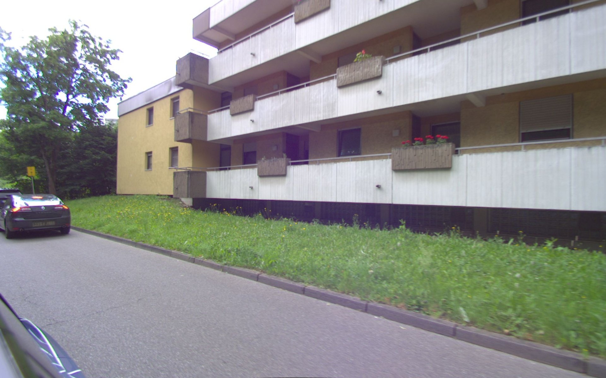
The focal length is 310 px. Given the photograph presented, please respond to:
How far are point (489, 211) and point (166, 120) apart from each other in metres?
16.5

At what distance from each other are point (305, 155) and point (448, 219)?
7.10 meters

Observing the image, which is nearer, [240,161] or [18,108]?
[240,161]

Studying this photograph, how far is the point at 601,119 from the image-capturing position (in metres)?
7.17

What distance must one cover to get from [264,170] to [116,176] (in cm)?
1831

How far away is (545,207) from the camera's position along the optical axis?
21.8ft

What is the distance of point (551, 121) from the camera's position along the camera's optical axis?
7788 mm

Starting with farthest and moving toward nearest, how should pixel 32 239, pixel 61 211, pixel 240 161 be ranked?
1. pixel 240 161
2. pixel 61 211
3. pixel 32 239

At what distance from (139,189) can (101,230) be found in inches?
405

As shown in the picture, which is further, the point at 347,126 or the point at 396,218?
the point at 347,126

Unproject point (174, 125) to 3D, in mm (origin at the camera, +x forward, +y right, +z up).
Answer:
(15526, -6127, 3004)

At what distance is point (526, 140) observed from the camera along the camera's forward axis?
8124 millimetres

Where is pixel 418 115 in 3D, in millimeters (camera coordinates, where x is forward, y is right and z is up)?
(10869, 4131, 2439)

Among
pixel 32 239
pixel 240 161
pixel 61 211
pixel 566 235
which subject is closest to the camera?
pixel 566 235

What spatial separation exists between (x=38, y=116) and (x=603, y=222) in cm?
3389

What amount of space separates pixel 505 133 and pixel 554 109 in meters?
1.11

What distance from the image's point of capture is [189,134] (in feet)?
48.3

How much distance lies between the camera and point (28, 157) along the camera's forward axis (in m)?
24.1

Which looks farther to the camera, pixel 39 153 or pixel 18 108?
pixel 39 153

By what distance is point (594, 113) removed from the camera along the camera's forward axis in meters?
7.22

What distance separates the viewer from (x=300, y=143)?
1489 cm

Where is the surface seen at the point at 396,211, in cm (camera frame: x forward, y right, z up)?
(1054, 330, -76)

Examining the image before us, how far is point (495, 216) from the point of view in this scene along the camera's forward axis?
8.67 metres
